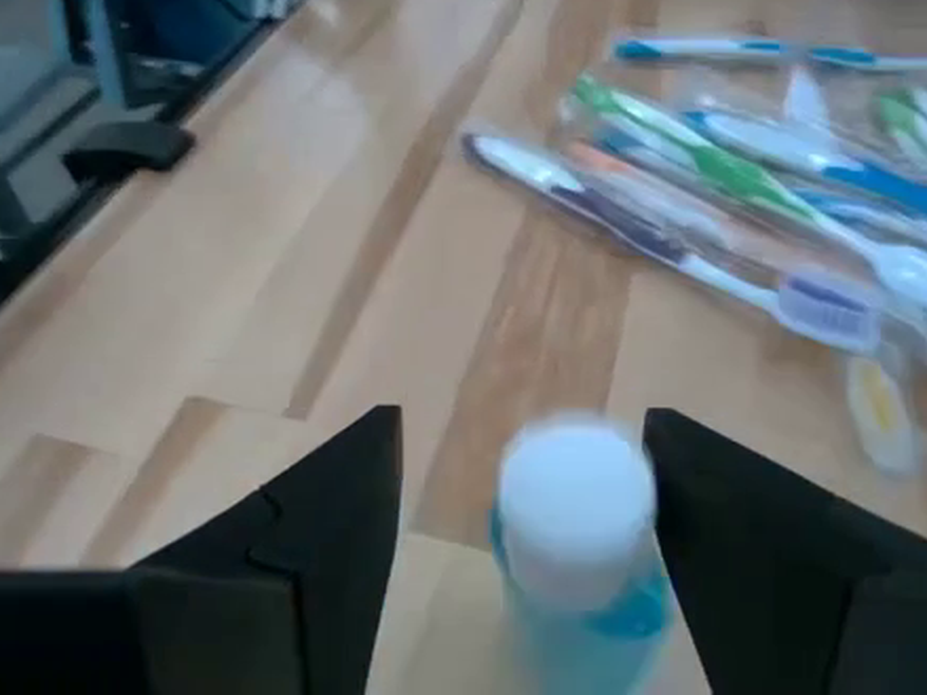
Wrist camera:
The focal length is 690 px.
* **the white-capped blue bottle near [575, 537] depth estimate (m):** 0.087
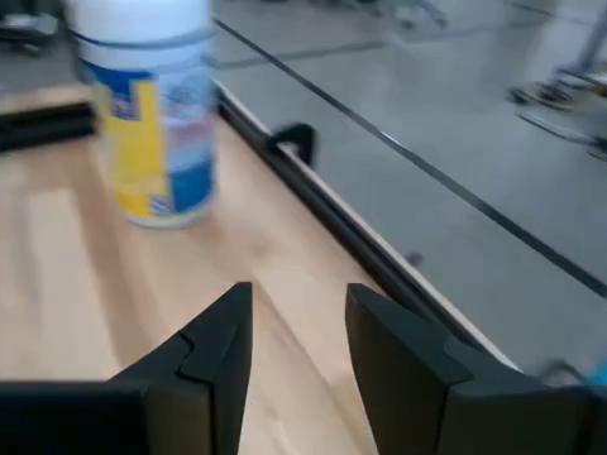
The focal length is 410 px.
* **the white tub near [154, 109] depth estimate (m):** 0.327
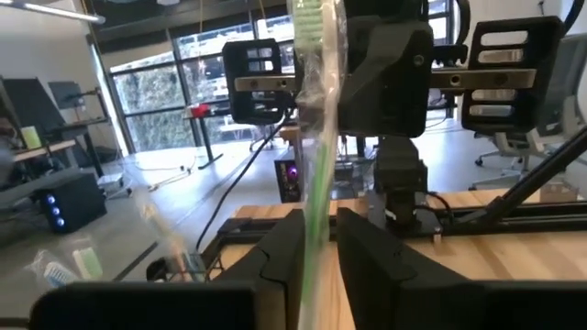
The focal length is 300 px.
* **the toothbrush near [317, 183] depth estimate (m):** 0.108
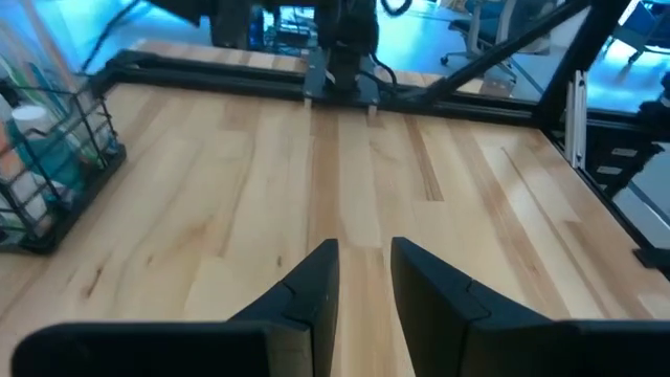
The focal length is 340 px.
* **the caddy near [51, 182] depth estimate (m):** 0.294
